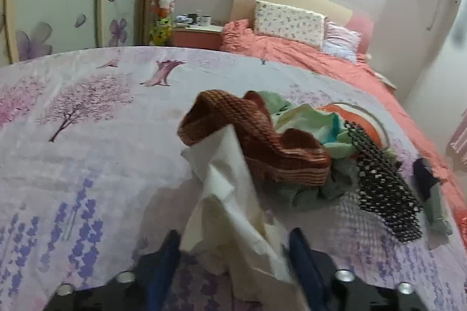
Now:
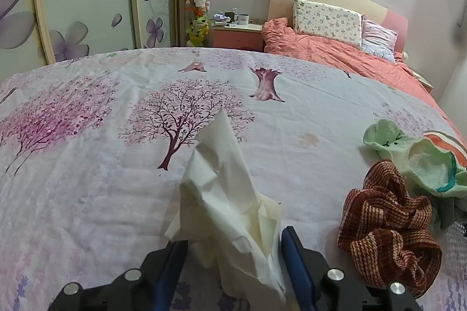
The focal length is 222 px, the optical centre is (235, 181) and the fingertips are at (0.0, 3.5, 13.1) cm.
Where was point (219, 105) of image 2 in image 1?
[111, 93]
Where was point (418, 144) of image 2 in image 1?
[294, 110]
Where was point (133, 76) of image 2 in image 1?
[63, 74]
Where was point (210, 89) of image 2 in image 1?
[111, 81]
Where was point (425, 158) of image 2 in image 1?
[300, 123]
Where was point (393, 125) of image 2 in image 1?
[276, 97]
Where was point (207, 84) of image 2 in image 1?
[112, 77]
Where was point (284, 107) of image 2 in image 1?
[165, 90]
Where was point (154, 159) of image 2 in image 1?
[49, 136]
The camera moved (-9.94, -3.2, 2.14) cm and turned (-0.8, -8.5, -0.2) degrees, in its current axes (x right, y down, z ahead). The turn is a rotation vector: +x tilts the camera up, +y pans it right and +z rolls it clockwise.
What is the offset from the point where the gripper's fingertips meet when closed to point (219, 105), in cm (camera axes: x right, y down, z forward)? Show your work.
Same point in image 1: (111, 93)
Lens distortion: too large to triangulate
Depth ≈ 21.7 cm
Right of the camera ≈ -1.6 cm
Down from the camera ≈ -7.8 cm
Offset = (right, down, depth) - fingertips = (-1.6, -7.8, 21.7) - (0.0, 3.5, 13.1) = (-1.6, -11.3, 8.6) cm
Between the fingers? no
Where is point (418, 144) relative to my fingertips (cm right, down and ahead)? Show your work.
Same point in image 1: (294, 110)
Lens distortion: too large to triangulate
Depth ≈ 16.2 cm
Right of the camera ≈ 18.2 cm
Down from the camera ≈ -3.7 cm
Offset = (right, down, depth) - fingertips = (18.2, -3.7, 16.2) - (0.0, 3.5, 13.1) = (18.2, -7.2, 3.1) cm
Between the fingers? no
